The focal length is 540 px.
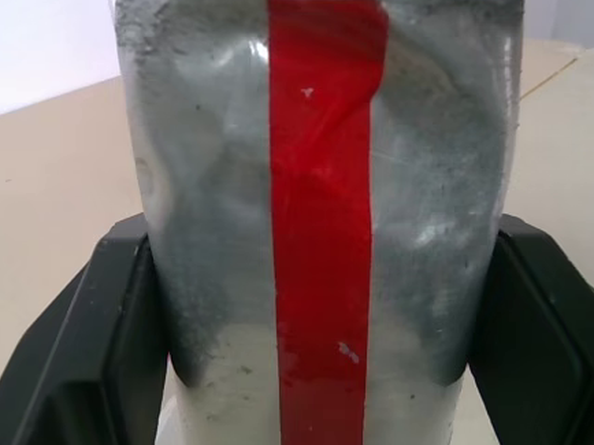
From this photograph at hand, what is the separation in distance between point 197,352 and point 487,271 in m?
0.043

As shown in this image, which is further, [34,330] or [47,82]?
[47,82]

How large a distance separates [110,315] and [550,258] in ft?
0.190

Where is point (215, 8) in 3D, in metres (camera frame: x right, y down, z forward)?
(-0.009, -0.023, 0.057)

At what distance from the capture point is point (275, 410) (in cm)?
7.8

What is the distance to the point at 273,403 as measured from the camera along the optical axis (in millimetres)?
78

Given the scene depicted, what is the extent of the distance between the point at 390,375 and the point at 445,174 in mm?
30

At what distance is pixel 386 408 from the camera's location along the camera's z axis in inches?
3.15

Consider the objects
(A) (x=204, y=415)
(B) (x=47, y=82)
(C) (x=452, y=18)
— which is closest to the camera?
(C) (x=452, y=18)

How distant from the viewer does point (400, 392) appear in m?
0.079

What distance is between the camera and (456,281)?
72 millimetres

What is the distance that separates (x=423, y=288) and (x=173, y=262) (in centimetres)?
3.2

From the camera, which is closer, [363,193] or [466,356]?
[363,193]

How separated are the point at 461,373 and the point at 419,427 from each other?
0.011m

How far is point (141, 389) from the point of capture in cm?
6.9

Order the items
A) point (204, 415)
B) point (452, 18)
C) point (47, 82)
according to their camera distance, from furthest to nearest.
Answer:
point (47, 82) > point (204, 415) > point (452, 18)

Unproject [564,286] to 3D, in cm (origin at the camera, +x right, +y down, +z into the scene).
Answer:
(3.4, 0.8, 7.1)

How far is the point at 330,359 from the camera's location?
7.3cm

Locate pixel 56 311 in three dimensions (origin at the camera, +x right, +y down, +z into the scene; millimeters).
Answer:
(-30, 11, 65)

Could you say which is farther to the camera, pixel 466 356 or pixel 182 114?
pixel 466 356

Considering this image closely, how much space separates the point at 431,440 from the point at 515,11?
0.065 meters

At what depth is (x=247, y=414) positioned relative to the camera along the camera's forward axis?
8.0 cm

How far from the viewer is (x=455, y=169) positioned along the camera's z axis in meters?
0.064
